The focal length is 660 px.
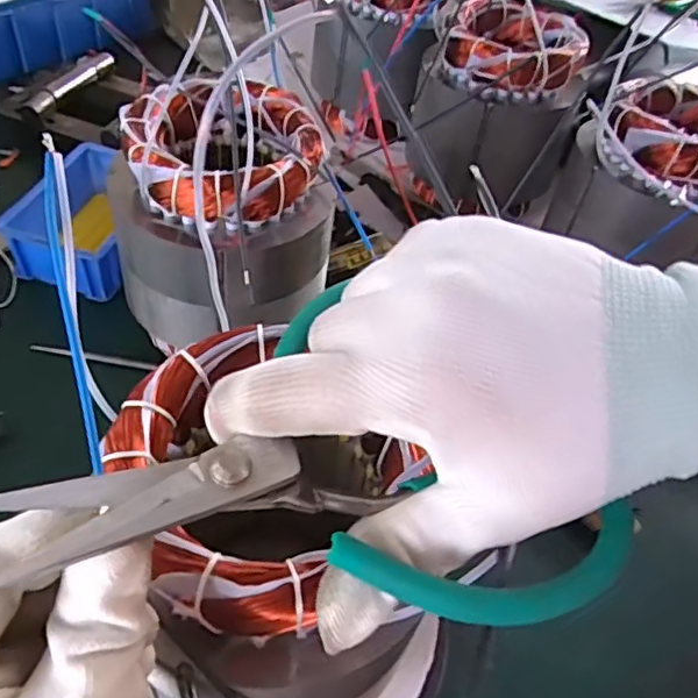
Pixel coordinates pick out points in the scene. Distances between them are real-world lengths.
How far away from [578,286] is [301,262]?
0.983 feet

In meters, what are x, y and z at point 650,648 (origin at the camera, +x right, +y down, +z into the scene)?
(0.191, 0.189, 0.415)

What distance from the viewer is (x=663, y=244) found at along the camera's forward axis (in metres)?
0.522

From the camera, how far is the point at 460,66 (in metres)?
0.616

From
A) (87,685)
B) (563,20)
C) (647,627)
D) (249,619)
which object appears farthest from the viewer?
(563,20)

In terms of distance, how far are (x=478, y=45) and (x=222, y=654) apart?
560 mm

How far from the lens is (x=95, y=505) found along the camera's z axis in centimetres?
17.3

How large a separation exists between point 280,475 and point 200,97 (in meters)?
0.366

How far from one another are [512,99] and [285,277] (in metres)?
0.305

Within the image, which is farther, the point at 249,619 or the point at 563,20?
the point at 563,20

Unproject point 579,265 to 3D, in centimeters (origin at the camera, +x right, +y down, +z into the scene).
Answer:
(6.4, -2.3, 18.3)

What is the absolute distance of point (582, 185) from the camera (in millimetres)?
558

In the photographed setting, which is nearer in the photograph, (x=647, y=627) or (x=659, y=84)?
(x=647, y=627)

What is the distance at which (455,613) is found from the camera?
16.9 cm

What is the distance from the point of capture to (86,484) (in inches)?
6.89

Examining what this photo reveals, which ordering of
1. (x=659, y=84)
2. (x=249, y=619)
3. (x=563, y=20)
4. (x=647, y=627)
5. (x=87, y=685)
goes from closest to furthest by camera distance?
(x=87, y=685) < (x=249, y=619) < (x=647, y=627) < (x=659, y=84) < (x=563, y=20)

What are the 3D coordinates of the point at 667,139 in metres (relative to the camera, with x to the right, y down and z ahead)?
(0.239, -0.158, 0.504)

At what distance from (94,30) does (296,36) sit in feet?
0.846

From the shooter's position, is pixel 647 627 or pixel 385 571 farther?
pixel 647 627

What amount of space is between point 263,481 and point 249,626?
8.1 cm

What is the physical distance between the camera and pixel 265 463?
18.6cm

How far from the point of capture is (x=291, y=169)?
0.427 m

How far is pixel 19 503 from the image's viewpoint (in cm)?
17.1
